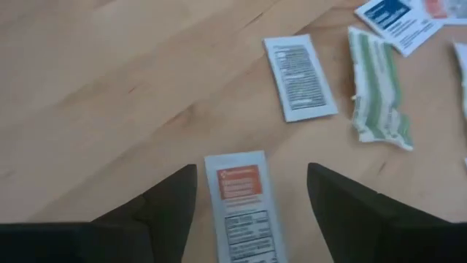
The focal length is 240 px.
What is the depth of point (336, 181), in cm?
8.4
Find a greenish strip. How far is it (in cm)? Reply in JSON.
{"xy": [373, 88], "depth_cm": 14.5}
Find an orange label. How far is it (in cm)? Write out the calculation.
Position in the image: (238, 178)
Edge pixels: (219, 184), (259, 179)
Span in pixels = √((259 − 219)² + (184 − 179)²) = 40 px
True span ≈ 2.0 cm
Depth = focal length × true span / span in pixels = 240 × 2.0 / 40 = 12.0 cm
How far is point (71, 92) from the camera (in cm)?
12.6
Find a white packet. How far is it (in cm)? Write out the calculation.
Position in the image: (250, 244)
Edge pixels: (214, 214), (274, 205)
Span in pixels = √((274 − 214)² + (214 − 205)²) = 61 px
True span ≈ 3.0 cm
Depth = focal length × true span / span in pixels = 240 × 3.0 / 61 = 11.8 cm
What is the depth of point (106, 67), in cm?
13.4
